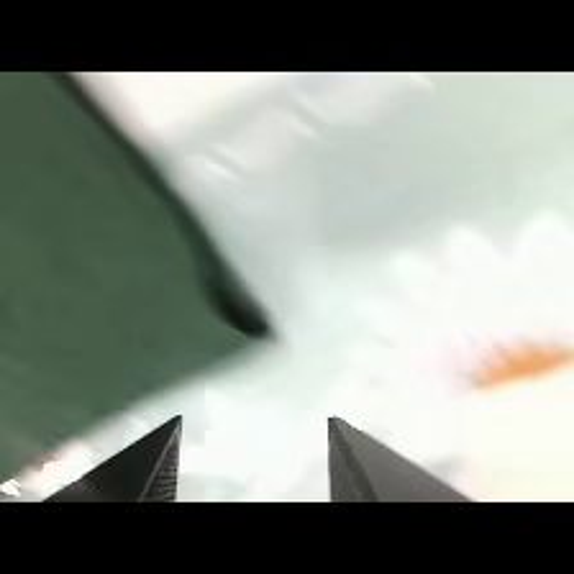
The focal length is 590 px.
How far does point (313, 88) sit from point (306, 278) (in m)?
0.070

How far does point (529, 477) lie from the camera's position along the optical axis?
0.221m

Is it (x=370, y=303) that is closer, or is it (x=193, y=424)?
(x=370, y=303)

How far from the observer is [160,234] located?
24.9 cm

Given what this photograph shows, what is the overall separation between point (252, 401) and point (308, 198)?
0.360ft

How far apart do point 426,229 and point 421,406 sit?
0.074 meters

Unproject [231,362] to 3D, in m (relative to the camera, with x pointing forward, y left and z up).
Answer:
(0.270, 0.008, -0.020)

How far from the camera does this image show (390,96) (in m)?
0.173

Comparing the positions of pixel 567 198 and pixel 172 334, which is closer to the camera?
pixel 567 198

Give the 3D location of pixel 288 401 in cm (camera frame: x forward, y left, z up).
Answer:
(26.5, -1.8, -3.7)

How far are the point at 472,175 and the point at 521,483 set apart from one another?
0.122 m

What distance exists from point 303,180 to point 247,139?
0.081 ft

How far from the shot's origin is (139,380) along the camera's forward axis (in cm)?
31.2

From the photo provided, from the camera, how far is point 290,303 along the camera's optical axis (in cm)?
23.4

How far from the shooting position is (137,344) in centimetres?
29.7

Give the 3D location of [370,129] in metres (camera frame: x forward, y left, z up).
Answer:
(0.181, -0.037, 0.059)

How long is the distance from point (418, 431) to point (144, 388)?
14.6cm

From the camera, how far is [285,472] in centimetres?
29.3

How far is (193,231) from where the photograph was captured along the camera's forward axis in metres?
0.239

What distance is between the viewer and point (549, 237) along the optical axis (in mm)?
172

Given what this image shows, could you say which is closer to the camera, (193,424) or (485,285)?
(485,285)
